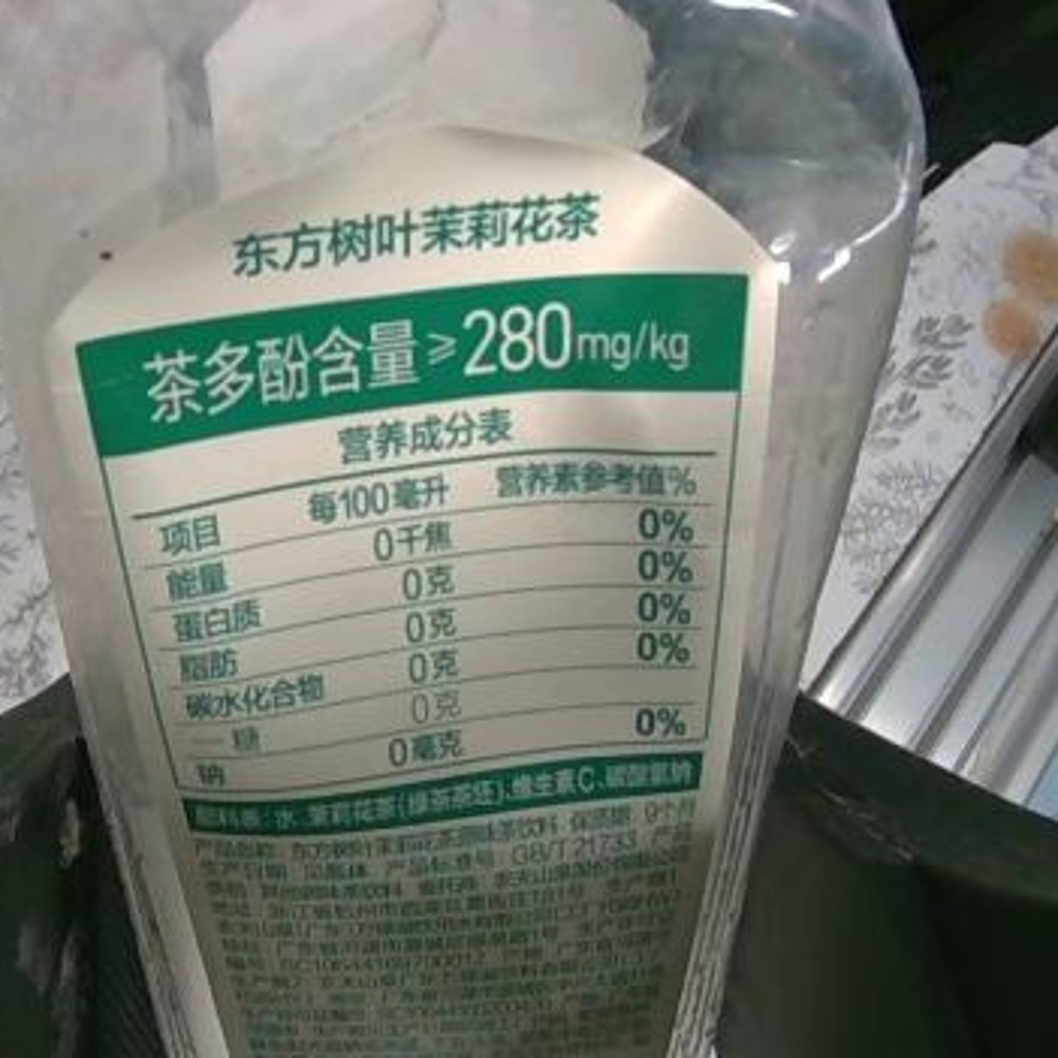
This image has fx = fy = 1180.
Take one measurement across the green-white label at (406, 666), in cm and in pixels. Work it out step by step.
True size ≈ 4.3 cm
Opposite edges: (116, 666), (736, 666)
Apparent size = 736 - 116 = 620 px
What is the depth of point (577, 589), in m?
0.078
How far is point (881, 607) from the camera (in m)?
0.468
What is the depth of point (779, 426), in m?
0.076
